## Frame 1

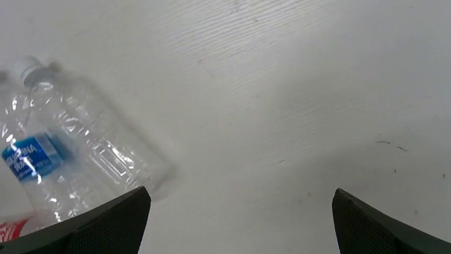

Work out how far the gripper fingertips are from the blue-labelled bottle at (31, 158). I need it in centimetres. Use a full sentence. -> The blue-labelled bottle at (31, 158) lies roughly 34.0 cm from the fingertips.
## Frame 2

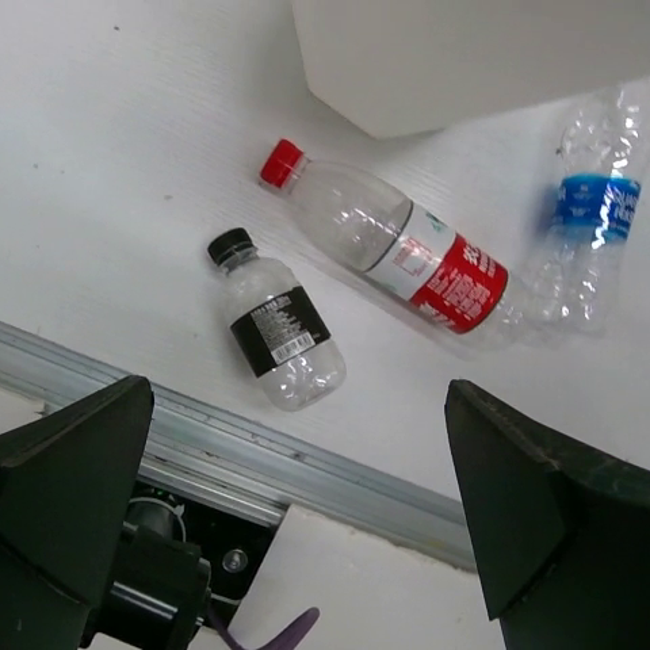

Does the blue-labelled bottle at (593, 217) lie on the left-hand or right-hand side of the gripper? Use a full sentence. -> Measured against the claw, the blue-labelled bottle at (593, 217) lies right.
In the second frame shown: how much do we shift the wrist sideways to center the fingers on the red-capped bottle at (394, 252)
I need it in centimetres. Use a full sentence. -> The TCP must translate sideways to align with the red-capped bottle at (394, 252), by 5.9 cm right.
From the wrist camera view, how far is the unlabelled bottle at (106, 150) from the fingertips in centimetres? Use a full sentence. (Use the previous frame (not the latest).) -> The distance separating the unlabelled bottle at (106, 150) from the fingertips is 31.7 cm.
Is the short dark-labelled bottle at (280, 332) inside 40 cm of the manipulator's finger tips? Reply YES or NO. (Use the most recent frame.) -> YES
